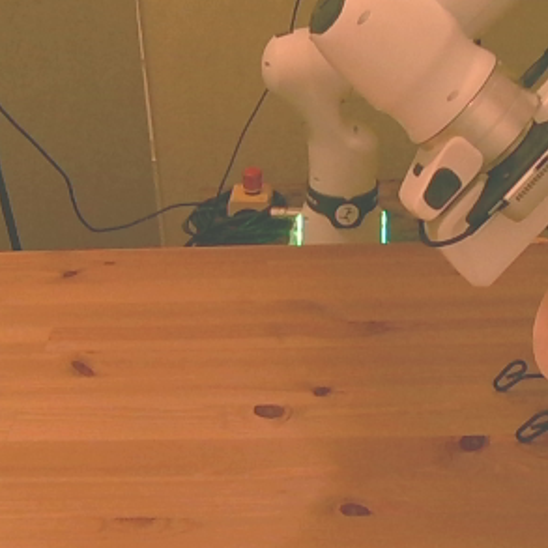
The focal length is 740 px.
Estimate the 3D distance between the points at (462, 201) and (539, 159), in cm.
6.9
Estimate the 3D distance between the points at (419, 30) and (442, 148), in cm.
9.0
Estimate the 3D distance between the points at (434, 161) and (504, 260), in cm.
10.4
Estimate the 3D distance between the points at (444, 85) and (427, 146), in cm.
5.3
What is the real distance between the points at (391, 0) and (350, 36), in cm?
3.7
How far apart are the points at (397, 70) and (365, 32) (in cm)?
3.5
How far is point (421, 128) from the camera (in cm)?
56.9
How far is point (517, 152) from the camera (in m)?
0.567
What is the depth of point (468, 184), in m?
0.582
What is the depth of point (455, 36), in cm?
54.3
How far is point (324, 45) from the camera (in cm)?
56.1
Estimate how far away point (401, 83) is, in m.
0.547
